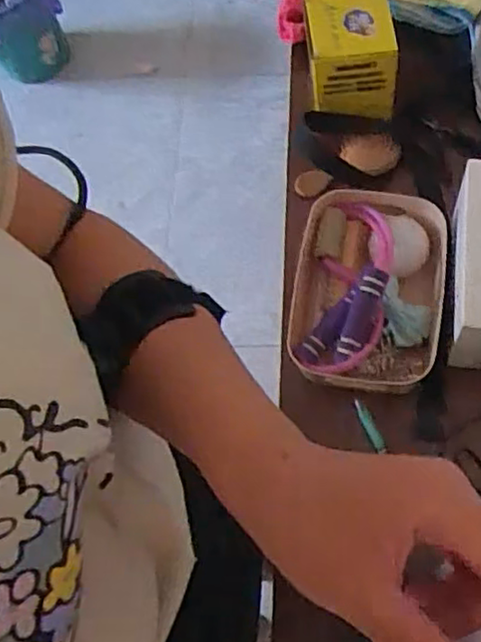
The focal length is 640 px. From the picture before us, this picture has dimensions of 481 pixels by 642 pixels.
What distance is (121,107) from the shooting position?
1.929 metres

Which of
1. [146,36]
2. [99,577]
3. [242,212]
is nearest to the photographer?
[99,577]

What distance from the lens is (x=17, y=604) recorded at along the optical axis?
0.272m

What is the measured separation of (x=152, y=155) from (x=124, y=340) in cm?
164.3

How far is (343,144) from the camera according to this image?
73.1 centimetres

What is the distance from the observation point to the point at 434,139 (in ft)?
2.351

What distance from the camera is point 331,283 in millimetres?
672

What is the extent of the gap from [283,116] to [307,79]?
1034 millimetres

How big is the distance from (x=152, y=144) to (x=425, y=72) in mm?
1247

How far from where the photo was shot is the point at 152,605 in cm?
36.2

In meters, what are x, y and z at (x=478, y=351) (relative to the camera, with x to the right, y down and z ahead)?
(0.234, 0.029, 0.599)

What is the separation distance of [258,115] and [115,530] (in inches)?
66.27

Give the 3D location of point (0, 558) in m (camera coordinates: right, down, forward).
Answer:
(-0.083, 0.085, 0.261)

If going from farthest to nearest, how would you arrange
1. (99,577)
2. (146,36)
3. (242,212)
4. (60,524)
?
(146,36) > (242,212) > (99,577) > (60,524)

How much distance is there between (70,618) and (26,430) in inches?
3.77

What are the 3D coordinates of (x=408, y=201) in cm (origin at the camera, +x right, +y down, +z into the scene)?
(18.0, -12.9, 65.6)

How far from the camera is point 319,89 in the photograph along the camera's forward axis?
72.7 centimetres

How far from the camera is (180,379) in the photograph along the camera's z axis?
0.322 metres

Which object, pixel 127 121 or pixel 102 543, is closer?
pixel 102 543

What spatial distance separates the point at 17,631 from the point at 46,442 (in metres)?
0.076

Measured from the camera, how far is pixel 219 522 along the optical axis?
43.0 cm

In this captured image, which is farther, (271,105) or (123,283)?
(271,105)

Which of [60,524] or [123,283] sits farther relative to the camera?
[123,283]
